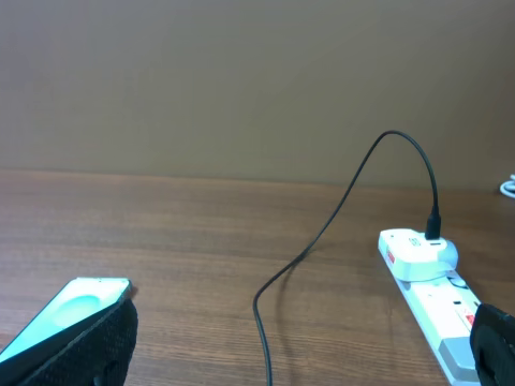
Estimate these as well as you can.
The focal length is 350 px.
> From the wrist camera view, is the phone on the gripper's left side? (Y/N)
Y
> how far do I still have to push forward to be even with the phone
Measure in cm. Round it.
21 centimeters along the approach axis.
